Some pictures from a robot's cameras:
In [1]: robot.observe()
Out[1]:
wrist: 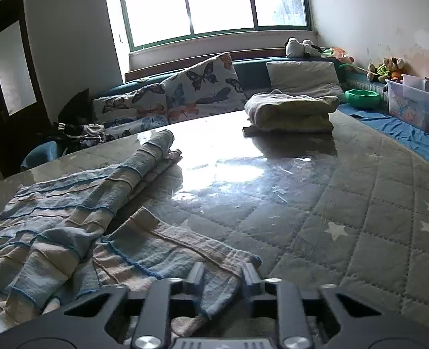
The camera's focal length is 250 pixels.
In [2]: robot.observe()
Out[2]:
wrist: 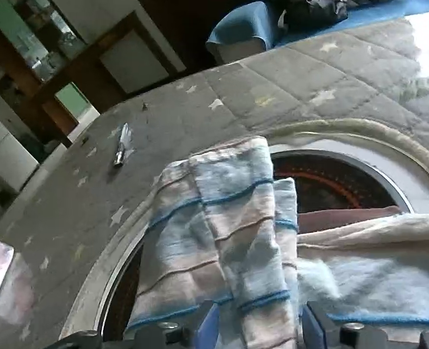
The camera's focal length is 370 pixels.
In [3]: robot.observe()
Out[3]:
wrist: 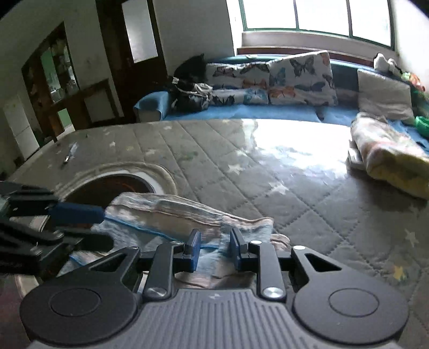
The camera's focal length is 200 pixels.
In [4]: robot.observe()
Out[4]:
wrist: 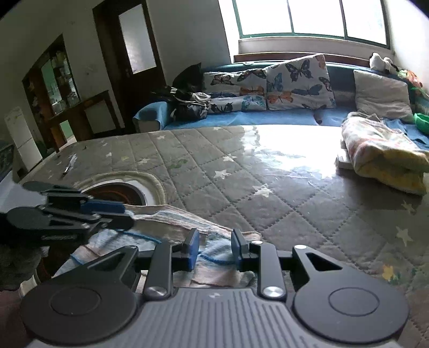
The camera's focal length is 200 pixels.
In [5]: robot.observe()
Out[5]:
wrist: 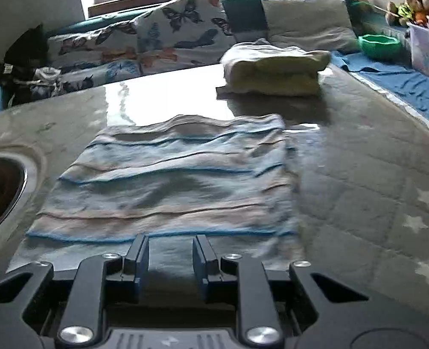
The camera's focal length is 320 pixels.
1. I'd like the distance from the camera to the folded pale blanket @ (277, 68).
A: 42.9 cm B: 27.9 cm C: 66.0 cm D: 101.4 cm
A
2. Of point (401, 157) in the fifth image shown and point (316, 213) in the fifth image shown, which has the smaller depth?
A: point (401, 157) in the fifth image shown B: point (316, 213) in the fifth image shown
B
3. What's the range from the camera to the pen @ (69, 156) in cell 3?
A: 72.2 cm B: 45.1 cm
B
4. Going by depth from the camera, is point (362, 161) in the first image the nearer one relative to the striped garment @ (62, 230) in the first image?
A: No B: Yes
A
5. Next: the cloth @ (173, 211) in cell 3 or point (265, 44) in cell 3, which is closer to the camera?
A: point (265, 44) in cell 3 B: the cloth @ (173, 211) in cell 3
B
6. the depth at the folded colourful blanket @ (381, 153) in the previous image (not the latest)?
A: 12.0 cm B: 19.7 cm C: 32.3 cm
B
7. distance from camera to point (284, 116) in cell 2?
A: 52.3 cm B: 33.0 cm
B
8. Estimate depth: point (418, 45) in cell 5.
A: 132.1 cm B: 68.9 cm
A
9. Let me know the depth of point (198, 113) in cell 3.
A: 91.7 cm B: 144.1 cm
B
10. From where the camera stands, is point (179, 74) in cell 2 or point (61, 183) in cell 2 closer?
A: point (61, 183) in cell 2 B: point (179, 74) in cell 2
A
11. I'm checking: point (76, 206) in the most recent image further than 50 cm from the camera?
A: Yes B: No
B
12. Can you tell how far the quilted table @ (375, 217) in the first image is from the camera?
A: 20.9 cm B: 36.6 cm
A
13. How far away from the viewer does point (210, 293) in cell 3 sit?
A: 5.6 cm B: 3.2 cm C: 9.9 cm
A
